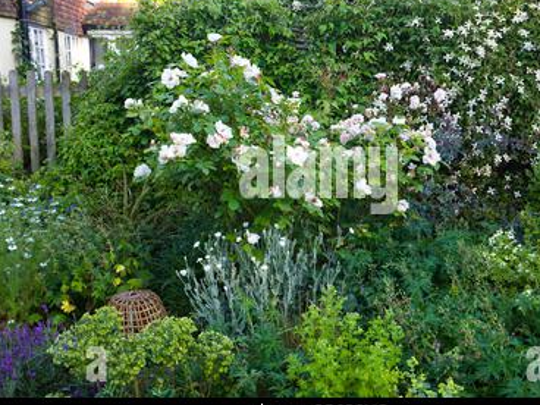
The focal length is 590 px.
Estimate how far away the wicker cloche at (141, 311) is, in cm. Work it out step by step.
Edges: (123, 330), (165, 307)
Actual size: about 25.9 cm
Apparent size = sqrt((165 - 123)^2 + (330 - 307)^2) = 48 px
Distance = focal length * actual size / apparent size = 590 * 25.9 / 48 = 318.4 cm
